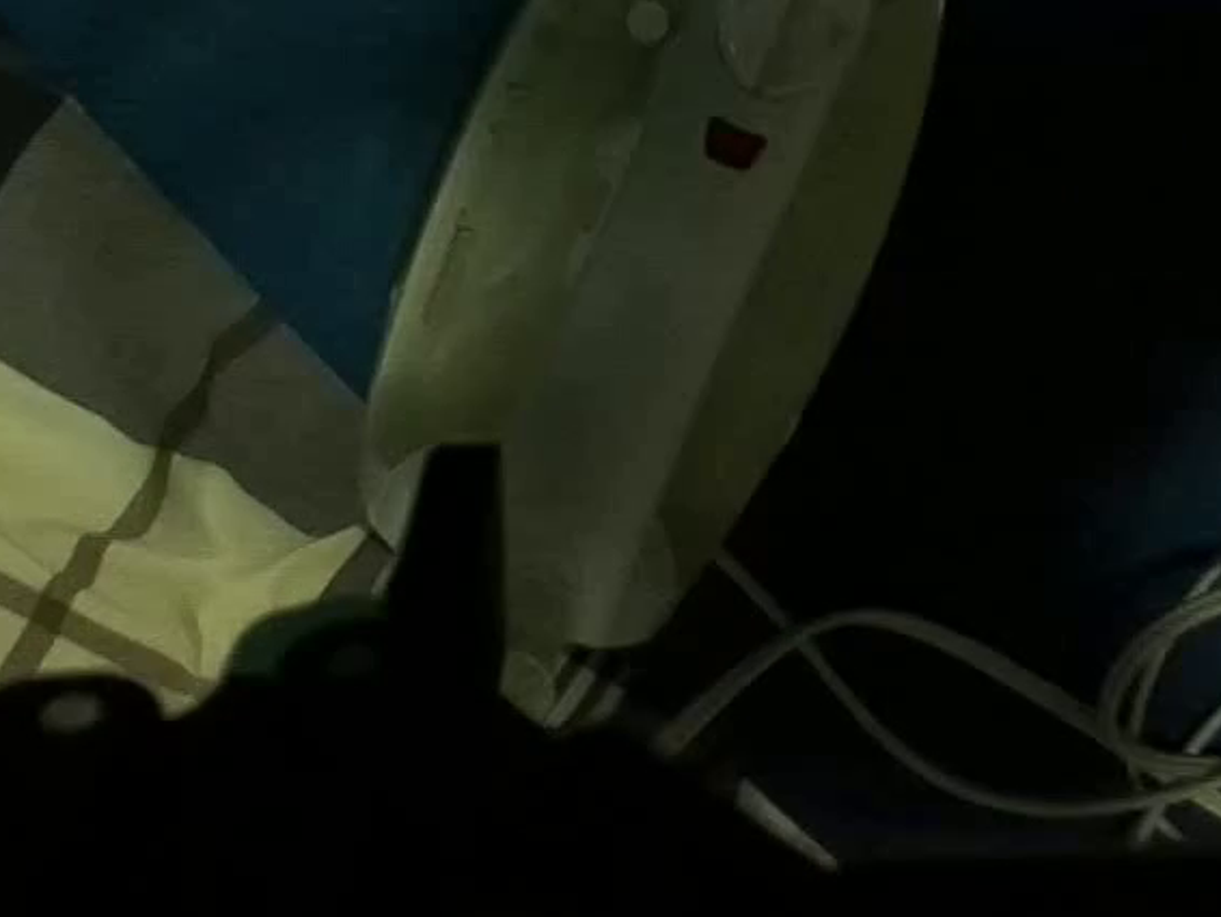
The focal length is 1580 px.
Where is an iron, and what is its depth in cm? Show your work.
Position in the image: (652, 203)
Endpoints: (483, 75), (871, 269)
Apparent size = √((871 - 483)² + (269 - 75)²) = 434 px
Physical size ≈ 11.6 cm
Depth = focal length × physical size / apparent size = 1580 × 11.6 / 434 = 42.2 cm
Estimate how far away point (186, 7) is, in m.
0.42
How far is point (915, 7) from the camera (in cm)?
41.3
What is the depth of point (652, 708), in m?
0.47
